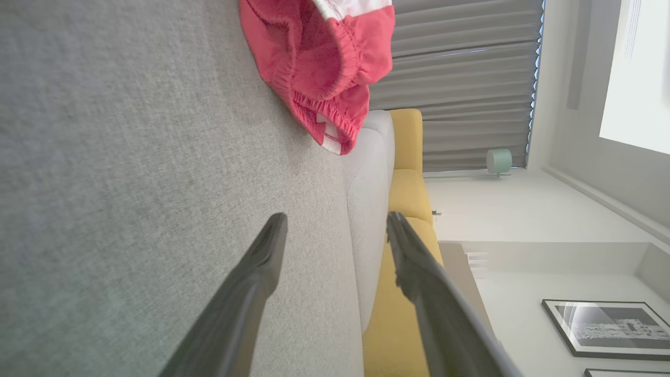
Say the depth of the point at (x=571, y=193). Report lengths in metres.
About 2.57 m
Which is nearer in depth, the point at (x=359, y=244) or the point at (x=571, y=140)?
The point at (x=359, y=244)
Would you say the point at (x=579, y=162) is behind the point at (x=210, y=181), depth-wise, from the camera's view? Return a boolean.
True
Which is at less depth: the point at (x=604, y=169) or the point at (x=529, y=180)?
The point at (x=604, y=169)
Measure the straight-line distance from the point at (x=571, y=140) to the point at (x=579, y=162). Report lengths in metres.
About 0.31 m
